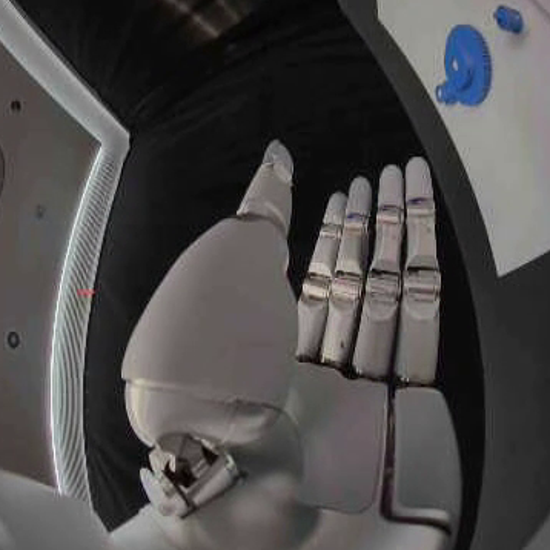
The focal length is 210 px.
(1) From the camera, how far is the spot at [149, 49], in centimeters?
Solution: 83.5
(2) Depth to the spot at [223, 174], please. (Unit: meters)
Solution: 0.873
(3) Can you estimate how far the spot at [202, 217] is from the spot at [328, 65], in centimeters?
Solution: 82.9
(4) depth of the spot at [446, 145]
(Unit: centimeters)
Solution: 18.7
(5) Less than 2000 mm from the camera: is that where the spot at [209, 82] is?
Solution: yes
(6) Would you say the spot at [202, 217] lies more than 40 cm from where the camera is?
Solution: yes
